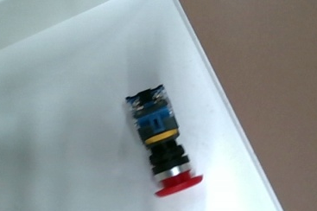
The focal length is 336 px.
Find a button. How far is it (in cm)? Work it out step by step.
Location: (162, 147)
Opposite edges: (146, 90), (180, 190)
Size in the image = √((180 - 146)² + (190 - 90)²) = 106 px
Real size ≈ 7.8 cm
Depth = focal length · real size / size in the image = 336 · 7.8 / 106 = 24.7 cm
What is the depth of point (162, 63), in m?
0.28
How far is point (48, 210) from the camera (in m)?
0.28
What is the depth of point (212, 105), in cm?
27.9
